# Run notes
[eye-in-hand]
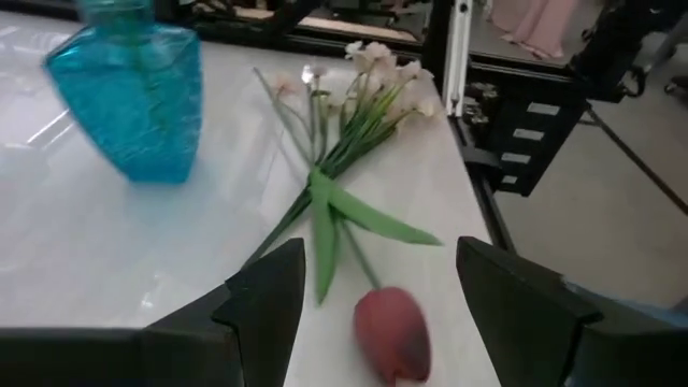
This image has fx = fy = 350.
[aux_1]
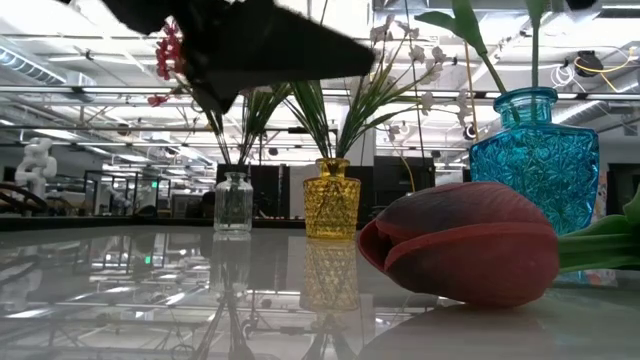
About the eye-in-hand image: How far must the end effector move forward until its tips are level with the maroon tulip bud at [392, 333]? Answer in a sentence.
The forward distance from the fingertips along the tool axis to the maroon tulip bud at [392, 333] is 3.1 cm.
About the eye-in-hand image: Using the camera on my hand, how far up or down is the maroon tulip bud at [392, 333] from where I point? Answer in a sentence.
To line the gripper up with the maroon tulip bud at [392, 333] in its own frame, it must move 5.7 cm down.
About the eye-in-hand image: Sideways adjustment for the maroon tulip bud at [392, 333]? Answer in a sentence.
The left/right displacement of the maroon tulip bud at [392, 333] relative to the tool tip is 1.1 cm right.
